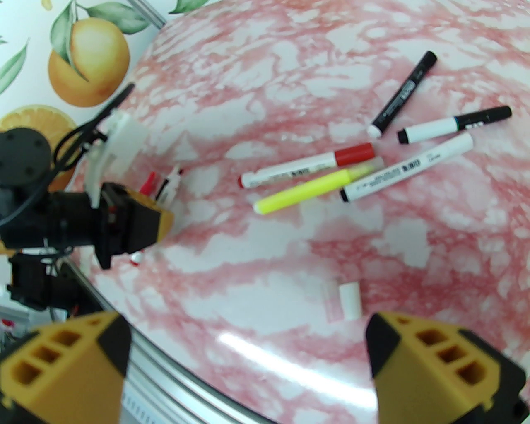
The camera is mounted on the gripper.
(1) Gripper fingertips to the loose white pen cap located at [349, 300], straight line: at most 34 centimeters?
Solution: yes
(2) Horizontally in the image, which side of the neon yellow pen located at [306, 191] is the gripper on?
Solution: left
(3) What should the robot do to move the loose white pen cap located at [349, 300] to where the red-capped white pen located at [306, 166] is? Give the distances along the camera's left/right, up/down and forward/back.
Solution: left by 3 centimeters / up by 11 centimeters / forward by 6 centimeters
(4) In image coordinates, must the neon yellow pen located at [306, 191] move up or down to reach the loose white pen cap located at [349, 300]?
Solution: down
